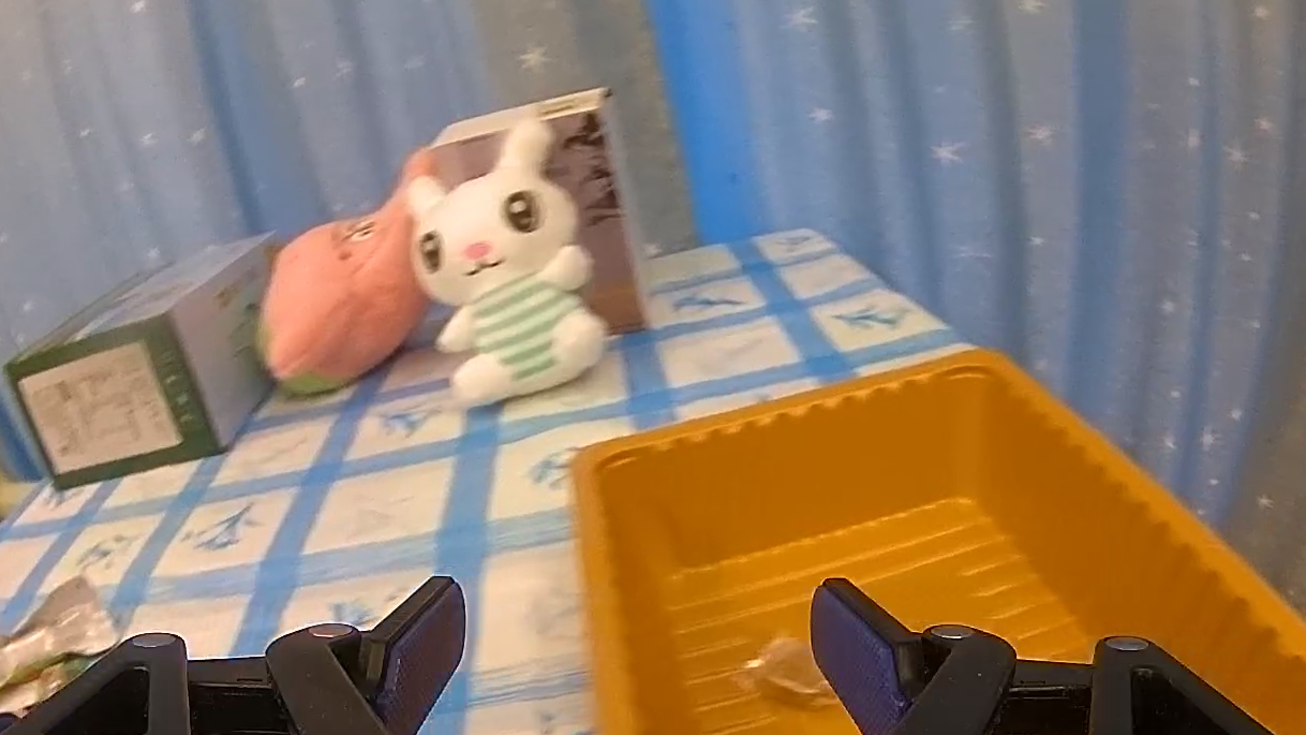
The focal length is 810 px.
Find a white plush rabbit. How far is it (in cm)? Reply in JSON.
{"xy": [493, 241], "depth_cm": 52.7}
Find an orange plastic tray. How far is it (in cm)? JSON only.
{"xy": [947, 484], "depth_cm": 37.3}
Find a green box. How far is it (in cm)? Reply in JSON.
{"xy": [148, 378], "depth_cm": 55.8}
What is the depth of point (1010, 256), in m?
0.758
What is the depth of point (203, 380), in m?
0.576
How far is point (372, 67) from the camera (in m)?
0.808
